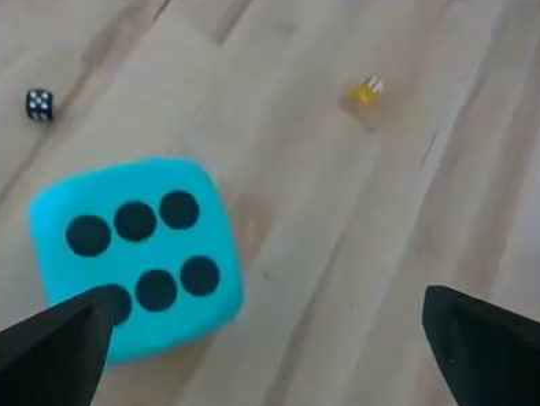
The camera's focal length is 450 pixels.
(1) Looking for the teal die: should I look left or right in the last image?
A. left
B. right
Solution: A
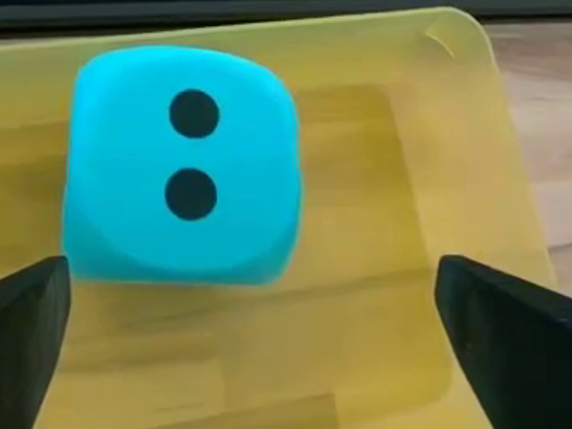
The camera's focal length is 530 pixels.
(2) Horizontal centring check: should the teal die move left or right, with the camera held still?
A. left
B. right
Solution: B
